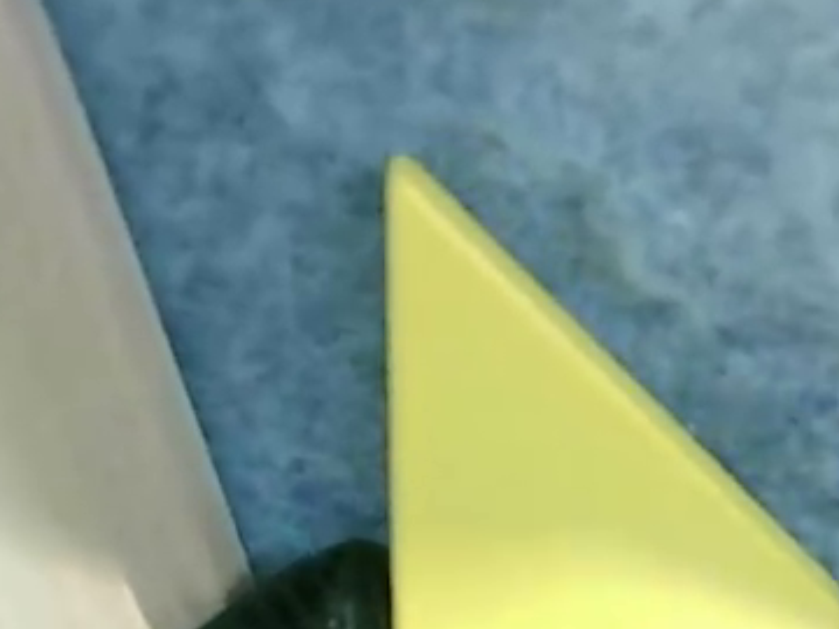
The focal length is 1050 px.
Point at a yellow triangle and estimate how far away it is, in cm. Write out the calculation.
Pixel: (604, 606)
Opposite edges: (393, 545), (789, 537)
Size in pixels = √((789 − 393)² + (545 − 537)²) = 396 px
Real size ≈ 4.1 cm
Distance from the camera = focal length × real size / size in pixels = 1050 × 4.1 / 396 = 10.9 cm
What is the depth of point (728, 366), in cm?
10.6
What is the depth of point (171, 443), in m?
0.102
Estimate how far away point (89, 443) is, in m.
0.102
